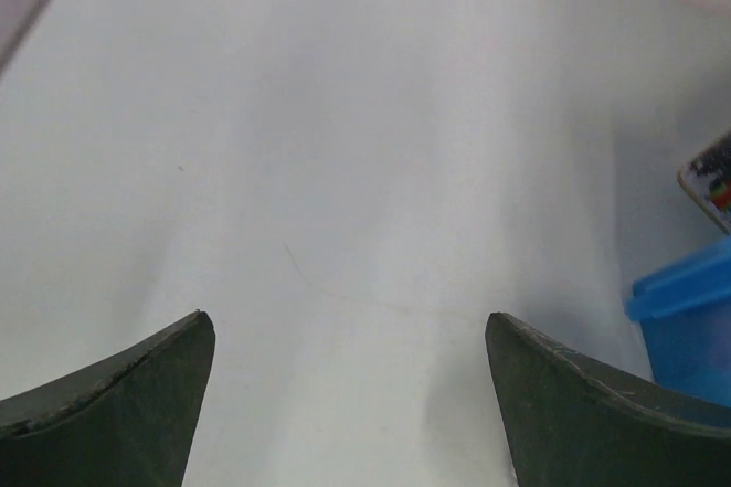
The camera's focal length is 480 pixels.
Prompt: Is the blue bin at (719, 311) sitting left or right of the fingertips?
Response: right

Prompt: How much more forward travel do the fingers need to be level with the blue bin at (719, 311), in cm? Number only.
Response: 7.4

